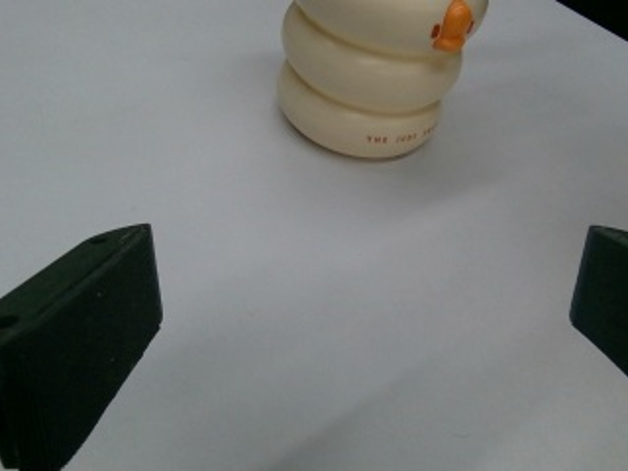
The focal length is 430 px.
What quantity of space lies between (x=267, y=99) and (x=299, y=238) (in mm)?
116

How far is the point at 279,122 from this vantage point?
260mm

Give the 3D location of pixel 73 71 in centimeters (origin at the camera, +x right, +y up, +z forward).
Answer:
(-14.3, 9.8, 25.9)

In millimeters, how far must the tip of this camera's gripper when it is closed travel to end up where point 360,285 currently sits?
81

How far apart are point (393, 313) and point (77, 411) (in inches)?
5.40

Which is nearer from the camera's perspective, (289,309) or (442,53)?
(289,309)

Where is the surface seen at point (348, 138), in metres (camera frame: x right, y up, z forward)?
(0.019, 0.053, 0.232)

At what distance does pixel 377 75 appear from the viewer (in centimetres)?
20.5

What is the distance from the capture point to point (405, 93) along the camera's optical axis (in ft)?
0.688

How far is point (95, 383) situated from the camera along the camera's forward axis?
0.072 metres

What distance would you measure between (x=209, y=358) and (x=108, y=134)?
0.458ft

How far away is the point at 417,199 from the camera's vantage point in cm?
23.5

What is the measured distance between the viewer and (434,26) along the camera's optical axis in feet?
0.606

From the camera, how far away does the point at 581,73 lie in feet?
1.264

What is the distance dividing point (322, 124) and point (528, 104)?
19.6 centimetres

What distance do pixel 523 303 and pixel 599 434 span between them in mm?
61

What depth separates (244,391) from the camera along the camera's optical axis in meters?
0.153

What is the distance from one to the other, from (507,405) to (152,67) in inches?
10.80

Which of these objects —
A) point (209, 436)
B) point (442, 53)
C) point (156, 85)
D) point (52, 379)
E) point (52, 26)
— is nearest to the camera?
point (52, 379)

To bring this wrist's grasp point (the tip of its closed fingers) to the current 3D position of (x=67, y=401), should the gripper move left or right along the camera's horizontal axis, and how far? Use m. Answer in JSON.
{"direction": "left", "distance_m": 0.053}

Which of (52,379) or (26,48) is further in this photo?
(26,48)

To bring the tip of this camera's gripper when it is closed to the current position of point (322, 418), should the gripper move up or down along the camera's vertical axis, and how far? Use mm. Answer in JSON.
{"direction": "down", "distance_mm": 59}

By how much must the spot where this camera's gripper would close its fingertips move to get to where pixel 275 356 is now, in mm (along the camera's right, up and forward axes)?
(-31, -40, 52)

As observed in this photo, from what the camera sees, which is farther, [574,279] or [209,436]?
[574,279]

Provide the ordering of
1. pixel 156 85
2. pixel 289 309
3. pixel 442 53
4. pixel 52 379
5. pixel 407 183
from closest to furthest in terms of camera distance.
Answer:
1. pixel 52 379
2. pixel 289 309
3. pixel 442 53
4. pixel 407 183
5. pixel 156 85

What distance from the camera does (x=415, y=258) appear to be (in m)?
0.207

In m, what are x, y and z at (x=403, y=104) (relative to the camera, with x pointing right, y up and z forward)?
(0.046, 0.067, 0.216)
